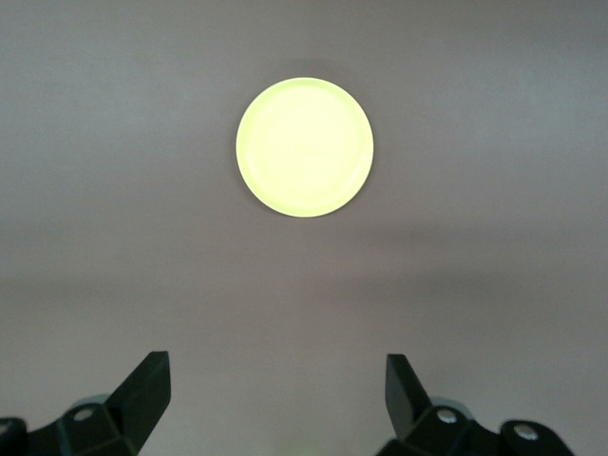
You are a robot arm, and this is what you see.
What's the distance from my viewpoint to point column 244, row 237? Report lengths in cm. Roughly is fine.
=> about 54 centimetres
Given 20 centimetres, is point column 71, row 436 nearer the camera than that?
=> yes
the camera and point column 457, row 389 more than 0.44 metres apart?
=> yes
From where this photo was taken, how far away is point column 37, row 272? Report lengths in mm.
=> about 534 millimetres
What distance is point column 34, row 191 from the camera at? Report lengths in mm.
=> about 512 millimetres
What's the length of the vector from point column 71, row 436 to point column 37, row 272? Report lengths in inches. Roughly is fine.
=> about 22 inches
